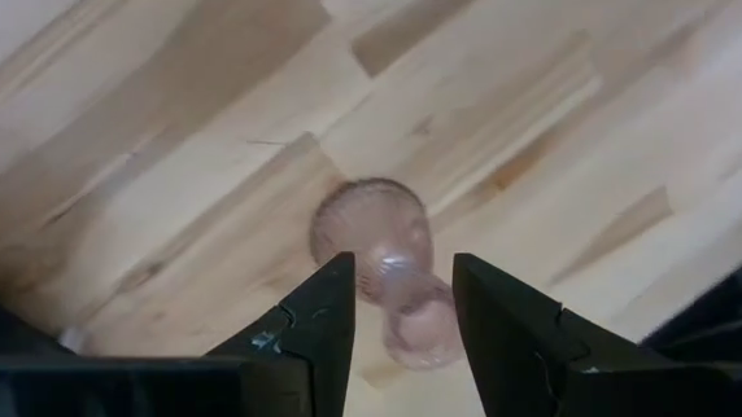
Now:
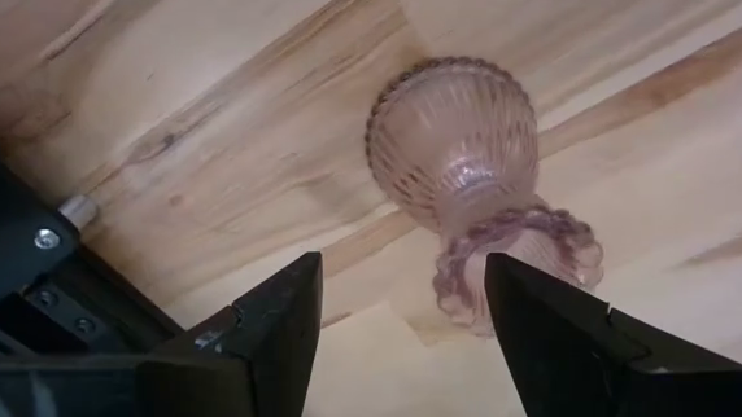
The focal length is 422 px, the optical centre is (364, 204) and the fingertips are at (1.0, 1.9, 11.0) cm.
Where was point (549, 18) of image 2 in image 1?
[420, 147]
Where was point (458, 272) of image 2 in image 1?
[397, 332]
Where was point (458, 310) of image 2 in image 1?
[402, 356]
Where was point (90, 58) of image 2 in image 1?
[86, 218]
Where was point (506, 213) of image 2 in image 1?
[419, 289]
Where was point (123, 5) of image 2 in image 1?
[116, 176]
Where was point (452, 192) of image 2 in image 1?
[381, 277]
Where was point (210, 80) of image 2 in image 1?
[188, 219]
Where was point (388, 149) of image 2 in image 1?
[328, 249]
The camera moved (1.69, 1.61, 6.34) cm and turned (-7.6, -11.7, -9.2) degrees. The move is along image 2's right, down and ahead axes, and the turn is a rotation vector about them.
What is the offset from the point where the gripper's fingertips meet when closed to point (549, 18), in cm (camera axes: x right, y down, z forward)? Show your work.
Match in image 1: (420, 147)
Lens distortion: small
With the camera's turn undone = (420, 147) rotated by (7.6, 11.7, 9.2) degrees = (528, 102)
Shift in y = 102 − 18 = 84 px
Pixels from centre = 102 − 204 = -102 px
Depth = (focal length × move down − pixels from centre × move ahead) / shift = (422 × 1.61 − (-102) × 6.34) / 84 = (679.42 − (-646.68)) / 84 = 1326.1 / 84 = 15.8 cm
Right of the camera = (x − centre x) × depth / focal length = (549 − 364) × 15.8 / 422 = 6.9 cm
Down from the camera = (y − centre y) × depth / focal length = (18 − 204) × 15.8 / 422 = -7.0 cm
From the fingertips = (right, down, depth) − fingertips = (6.9, -7.0, 15.8) − (1.0, 1.9, 11.0) = (5.9, -8.9, 4.8) cm
Between the fingers? no
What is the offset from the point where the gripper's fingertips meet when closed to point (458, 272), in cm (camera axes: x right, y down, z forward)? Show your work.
Match in image 1: (397, 332)
Lens distortion: small, but the shift is too small to rely on once the turn is undone
Depth ≈ 11.0 cm
Right of the camera = (x − centre x) × depth / focal length = (458 − 364) × 11.0 / 422 = 2.5 cm
Down from the camera = (y − centre y) × depth / focal length = (272 − 204) × 11.0 / 422 = 1.8 cm
From the fingertips = (right, down, depth) − fingertips = (2.5, 1.8, 11.0) − (1.0, 1.9, 11.0) = (1.5, -0.1, 0.0) cm
Between the fingers? yes
